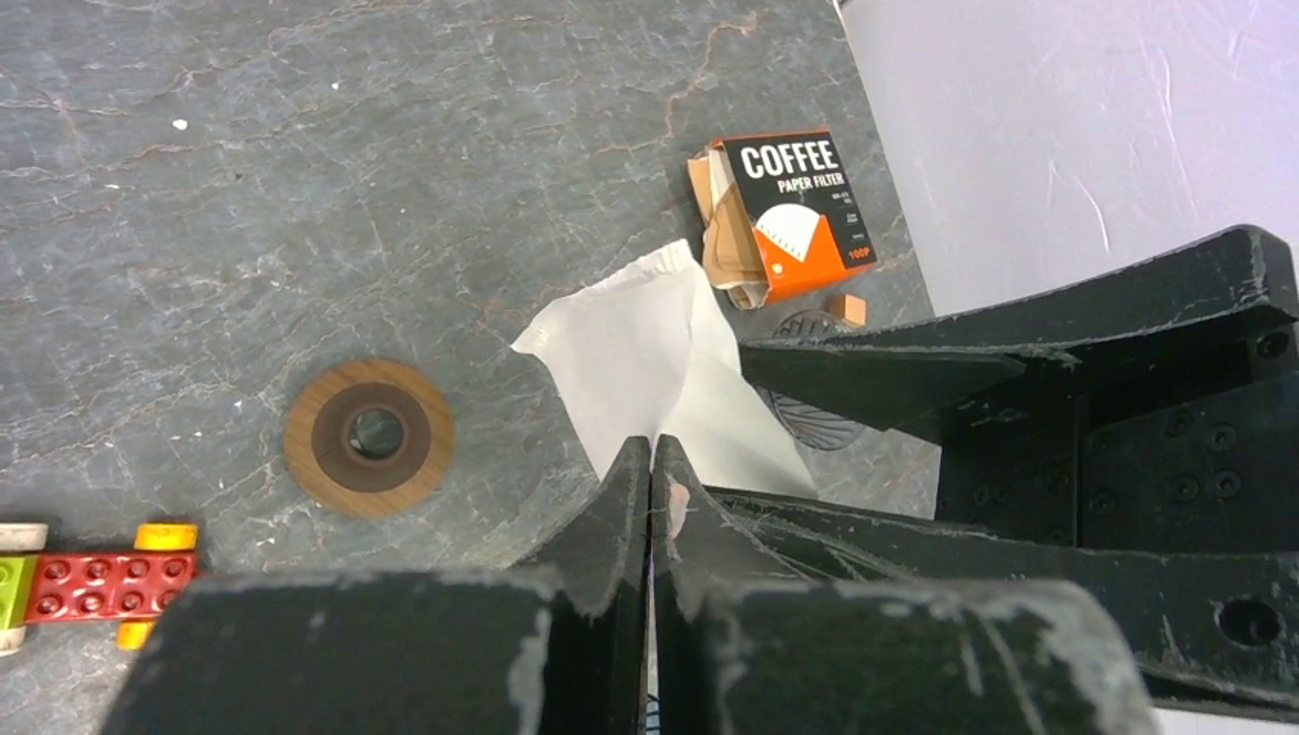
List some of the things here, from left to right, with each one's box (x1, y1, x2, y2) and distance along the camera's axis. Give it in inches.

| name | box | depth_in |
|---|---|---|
| toy brick car | [0, 524, 198, 655] | 13.3 |
| coffee paper filter box | [688, 129, 876, 309] | 22.0 |

